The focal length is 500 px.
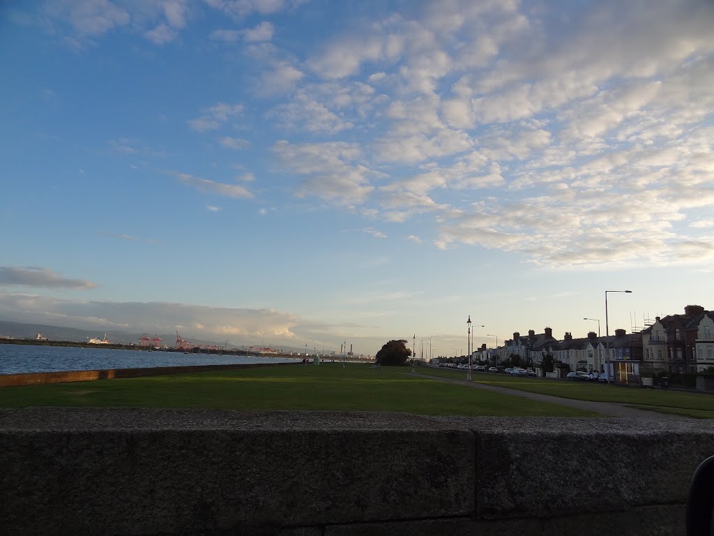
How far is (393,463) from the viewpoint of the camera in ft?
9.29

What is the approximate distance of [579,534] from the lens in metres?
2.98

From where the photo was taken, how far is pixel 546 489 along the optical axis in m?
2.99

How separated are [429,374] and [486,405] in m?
52.8

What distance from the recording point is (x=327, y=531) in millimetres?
2688

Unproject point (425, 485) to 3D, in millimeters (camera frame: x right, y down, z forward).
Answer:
(391, 1238, 2857)

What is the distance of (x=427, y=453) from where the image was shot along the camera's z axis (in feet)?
9.50

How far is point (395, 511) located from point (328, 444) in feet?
1.75

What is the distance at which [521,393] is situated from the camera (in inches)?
1129

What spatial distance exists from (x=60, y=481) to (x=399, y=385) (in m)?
29.7

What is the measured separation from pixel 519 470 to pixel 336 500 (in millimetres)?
1119

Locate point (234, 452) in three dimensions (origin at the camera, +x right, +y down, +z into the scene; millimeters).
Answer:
(-638, 962, 2615)

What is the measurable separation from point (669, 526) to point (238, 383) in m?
26.6

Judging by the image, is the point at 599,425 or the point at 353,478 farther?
the point at 599,425

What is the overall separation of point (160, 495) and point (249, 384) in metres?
25.8

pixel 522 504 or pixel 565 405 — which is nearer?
pixel 522 504

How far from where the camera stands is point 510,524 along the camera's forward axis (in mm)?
2932

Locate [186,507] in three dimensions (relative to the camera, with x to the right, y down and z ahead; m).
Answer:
(-0.86, 1.21, 2.53)

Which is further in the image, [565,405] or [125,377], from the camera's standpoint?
[125,377]

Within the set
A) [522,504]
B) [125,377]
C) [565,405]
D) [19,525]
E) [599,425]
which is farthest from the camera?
[125,377]

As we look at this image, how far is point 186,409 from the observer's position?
12.2ft

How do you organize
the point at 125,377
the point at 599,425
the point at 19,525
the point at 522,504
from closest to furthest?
the point at 19,525, the point at 522,504, the point at 599,425, the point at 125,377

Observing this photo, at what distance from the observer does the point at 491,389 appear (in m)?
31.1
